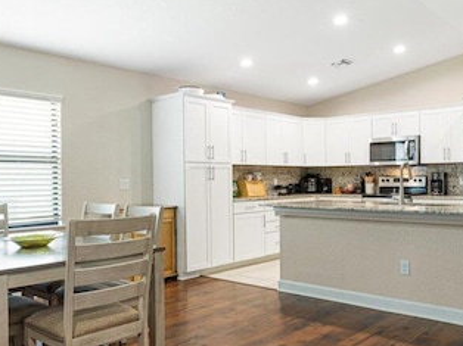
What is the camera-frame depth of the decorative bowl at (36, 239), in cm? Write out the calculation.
Opposite edges: (10, 240), (56, 237)
True span across the line of sight ≈ 27.8 cm
Apparent span = sqrt((56 - 10)^2 + (240 - 237)^2) = 46 px
Focal length ≈ 480 px
Distance = focal length * true span / apparent span = 480 * 27.8 / 46 = 290.1 cm
